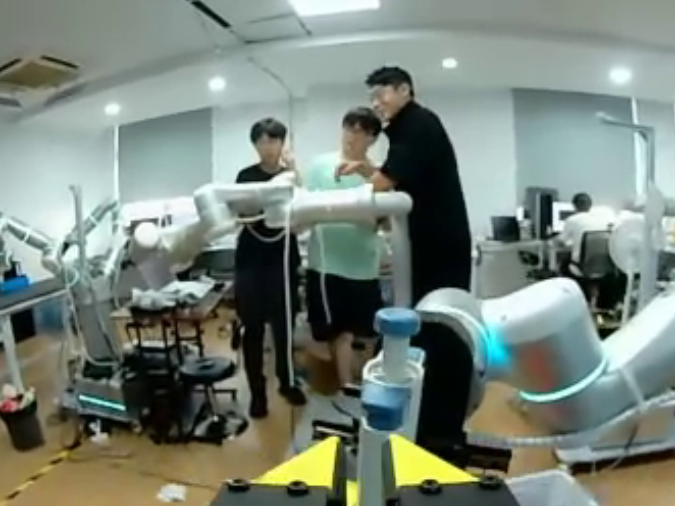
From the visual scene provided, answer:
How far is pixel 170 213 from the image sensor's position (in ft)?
17.90

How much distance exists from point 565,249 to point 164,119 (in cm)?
523.1

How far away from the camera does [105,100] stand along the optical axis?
408.6cm

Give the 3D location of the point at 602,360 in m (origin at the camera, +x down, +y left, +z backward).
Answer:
(0.105, -0.266, -0.367)

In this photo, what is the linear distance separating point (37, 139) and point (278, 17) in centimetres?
351.8

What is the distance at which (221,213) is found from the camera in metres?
1.33

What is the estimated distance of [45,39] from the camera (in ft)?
7.86

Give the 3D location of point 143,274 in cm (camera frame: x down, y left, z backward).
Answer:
(10.1, 100.4, -208.5)

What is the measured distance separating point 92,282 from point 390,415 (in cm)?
276.1

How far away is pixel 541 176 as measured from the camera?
4824mm

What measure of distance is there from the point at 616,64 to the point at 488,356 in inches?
168.91

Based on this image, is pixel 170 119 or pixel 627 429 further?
pixel 170 119

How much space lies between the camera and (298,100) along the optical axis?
16.312ft

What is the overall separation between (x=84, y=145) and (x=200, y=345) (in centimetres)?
422.7

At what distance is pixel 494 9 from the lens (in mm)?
2743

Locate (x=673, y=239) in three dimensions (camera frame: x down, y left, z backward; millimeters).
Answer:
(-201, -3617, -3648)

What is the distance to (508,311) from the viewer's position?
1.302 ft

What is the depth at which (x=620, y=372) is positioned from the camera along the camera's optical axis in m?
0.35

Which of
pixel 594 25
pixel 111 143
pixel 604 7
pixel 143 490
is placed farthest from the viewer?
pixel 111 143

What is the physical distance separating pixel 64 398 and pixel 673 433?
349.6 cm

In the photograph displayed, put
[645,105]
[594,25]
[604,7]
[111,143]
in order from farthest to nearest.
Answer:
[111,143], [645,105], [594,25], [604,7]

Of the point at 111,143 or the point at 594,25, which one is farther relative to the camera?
the point at 111,143

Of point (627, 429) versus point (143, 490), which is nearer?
point (627, 429)
